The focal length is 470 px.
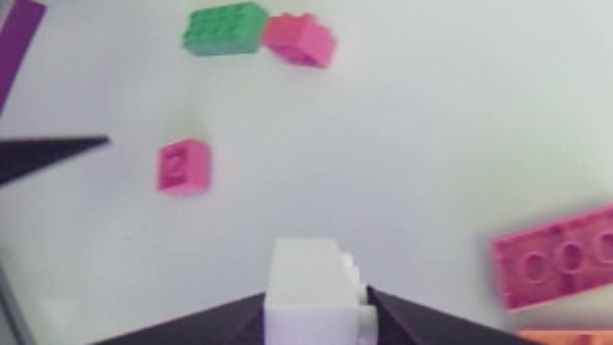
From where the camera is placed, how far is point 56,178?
442mm

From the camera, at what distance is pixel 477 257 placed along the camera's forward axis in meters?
0.203

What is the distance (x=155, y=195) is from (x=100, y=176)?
89mm

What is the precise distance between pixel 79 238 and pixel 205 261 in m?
0.170

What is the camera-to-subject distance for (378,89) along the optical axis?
25.4 cm

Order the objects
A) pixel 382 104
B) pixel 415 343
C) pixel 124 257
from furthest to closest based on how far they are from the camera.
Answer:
pixel 124 257, pixel 382 104, pixel 415 343

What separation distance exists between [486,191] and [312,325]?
5.33 inches

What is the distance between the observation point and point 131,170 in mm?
364

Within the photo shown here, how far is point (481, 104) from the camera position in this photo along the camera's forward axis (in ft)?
0.717

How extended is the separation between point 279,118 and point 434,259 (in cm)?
13.0

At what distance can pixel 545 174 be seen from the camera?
0.194 meters

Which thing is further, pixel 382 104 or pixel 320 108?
pixel 320 108

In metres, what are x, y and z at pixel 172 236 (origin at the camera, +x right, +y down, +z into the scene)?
(-0.094, 0.044, 0.317)

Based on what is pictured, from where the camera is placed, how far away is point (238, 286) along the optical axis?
27.5 cm

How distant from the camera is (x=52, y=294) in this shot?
40.3 centimetres

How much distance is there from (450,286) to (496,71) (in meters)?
0.108

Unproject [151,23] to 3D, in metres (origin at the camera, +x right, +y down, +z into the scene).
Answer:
(-0.144, -0.137, 0.404)

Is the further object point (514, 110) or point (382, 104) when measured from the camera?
point (382, 104)

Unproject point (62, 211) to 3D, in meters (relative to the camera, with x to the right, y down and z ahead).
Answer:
(-0.241, 0.038, 0.419)

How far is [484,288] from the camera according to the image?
0.649 ft

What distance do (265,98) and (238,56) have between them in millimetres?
47

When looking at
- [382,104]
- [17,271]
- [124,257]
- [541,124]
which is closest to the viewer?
[541,124]

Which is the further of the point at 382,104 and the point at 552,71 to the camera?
the point at 382,104
